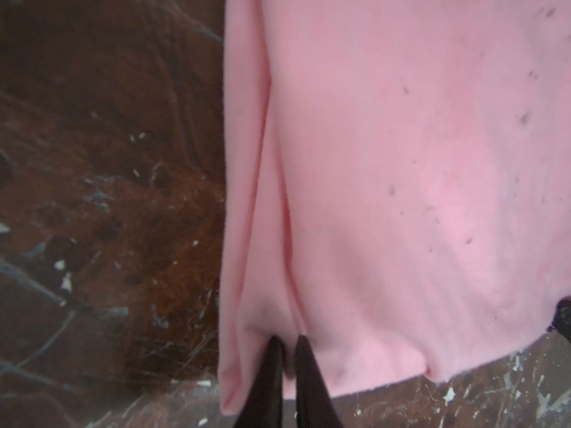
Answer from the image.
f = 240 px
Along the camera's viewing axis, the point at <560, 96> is 4.5 in out.
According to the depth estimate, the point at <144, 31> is 2.6 in from the camera.
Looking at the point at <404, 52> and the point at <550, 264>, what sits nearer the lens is the point at <404, 52>.
